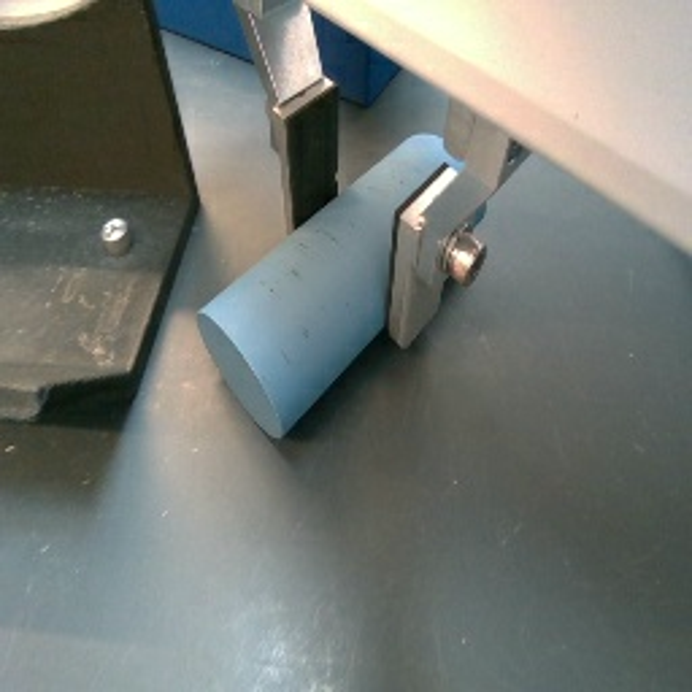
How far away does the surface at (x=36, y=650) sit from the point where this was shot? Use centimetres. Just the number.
10.5
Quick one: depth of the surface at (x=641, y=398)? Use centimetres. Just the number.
13.7
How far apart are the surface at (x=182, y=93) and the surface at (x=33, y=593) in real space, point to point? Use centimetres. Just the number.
19.9
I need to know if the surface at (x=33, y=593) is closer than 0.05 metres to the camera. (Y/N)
N.
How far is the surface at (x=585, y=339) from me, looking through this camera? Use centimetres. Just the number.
14.8
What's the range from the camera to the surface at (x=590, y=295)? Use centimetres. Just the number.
15.8
